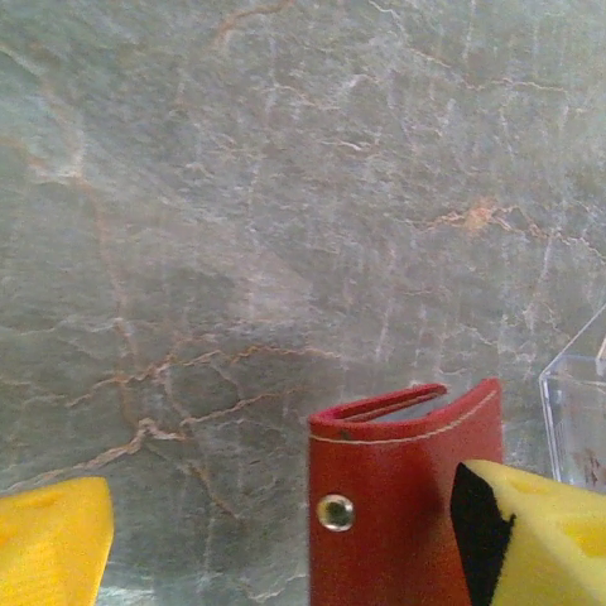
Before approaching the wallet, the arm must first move 0.7 in right and 0.2 in down.
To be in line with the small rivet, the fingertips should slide 0.4 in right.
